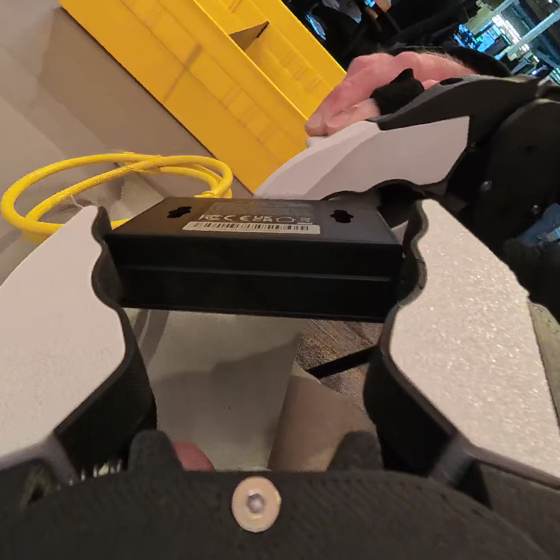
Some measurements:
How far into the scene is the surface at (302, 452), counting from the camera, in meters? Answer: Roughly 0.338 meters.
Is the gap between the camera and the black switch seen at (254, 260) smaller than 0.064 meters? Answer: No
